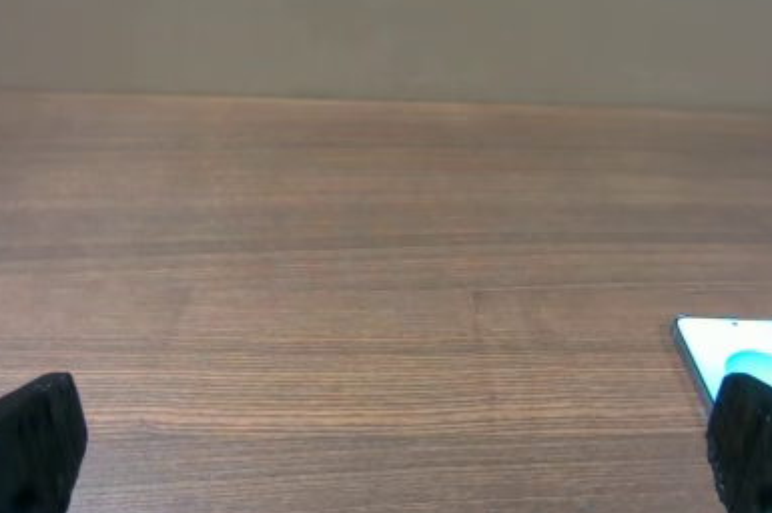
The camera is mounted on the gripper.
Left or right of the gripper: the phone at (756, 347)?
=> right
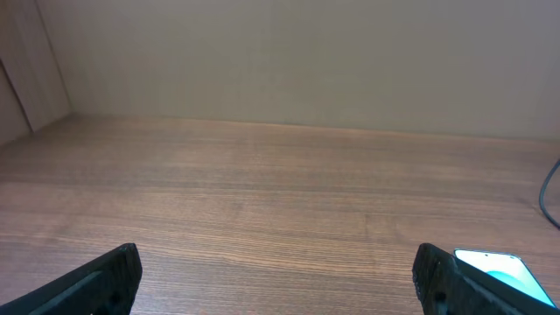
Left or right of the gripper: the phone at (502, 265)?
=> right
